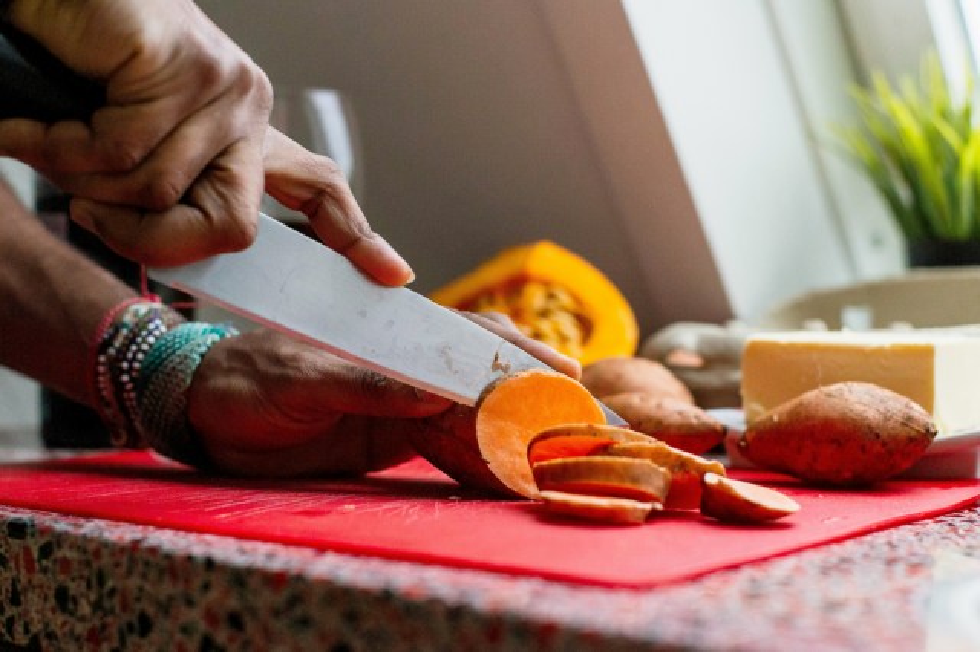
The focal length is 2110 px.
**Question:** how far away is the kitchen knife at (351, 312) from the camera in this shot
**Answer:** 89.5 centimetres

**Question:** please estimate depth for the pumpkin
**Answer:** 130.1 centimetres

**Question:** Determine whether the beaded bracelet at (150, 375) is located at a distance greater than 200 centimetres from the camera. (Y/N)
**Answer:** N

